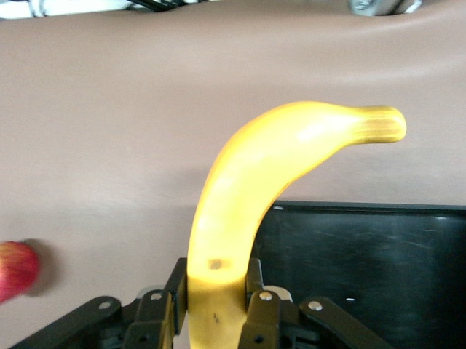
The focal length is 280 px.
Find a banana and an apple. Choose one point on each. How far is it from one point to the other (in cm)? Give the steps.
Banana: pixel (292, 138), depth ≈ 12.5 cm
Apple: pixel (20, 265), depth ≈ 32.5 cm
Difference in the image plane ≈ 30.0 cm
Depth difference = 32.5 - 12.5 = 20.0 cm
Straight-line distance = √(difference in the image plane² + depth difference²) = √(30.0² + 20.0²) = 36.1 cm
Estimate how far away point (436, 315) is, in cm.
32.3
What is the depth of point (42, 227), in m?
0.363
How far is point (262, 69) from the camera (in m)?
0.357
